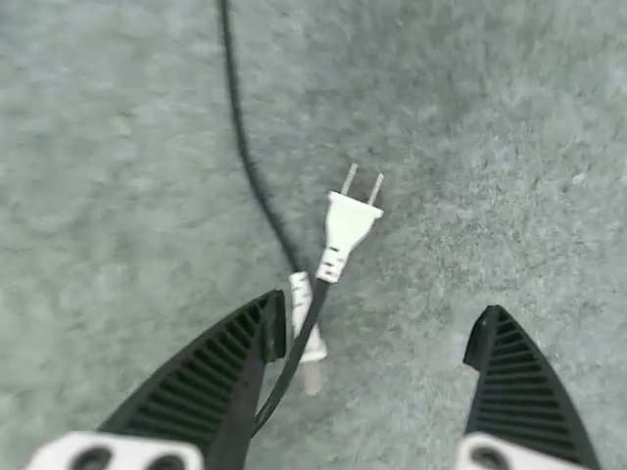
depth of the spot at pixel (88,387)
Answer in centimeters. Tell me briefly.
The camera is 21.0 cm from the spot at pixel (88,387).
What's the depth to the spot at pixel (87,385), in centimeters? Tell me briefly.
Roughly 20.9 cm from the viewpoint.
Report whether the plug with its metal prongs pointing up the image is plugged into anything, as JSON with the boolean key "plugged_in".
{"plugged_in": false}
What depth does the camera see the spot at pixel (369,432) at, in centimeters? Tell me briefly.
Somewhere near 22.9 cm.
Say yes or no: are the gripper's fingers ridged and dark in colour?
Yes, they're dark and ridged.
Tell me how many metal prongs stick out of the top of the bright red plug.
Two, but the plug is white, not red.
How far into the scene is the loose two-prong plug at pixel (345,223), counting from the camera, in centimeters? Tell me briefly.
Approximately 20.4 cm.
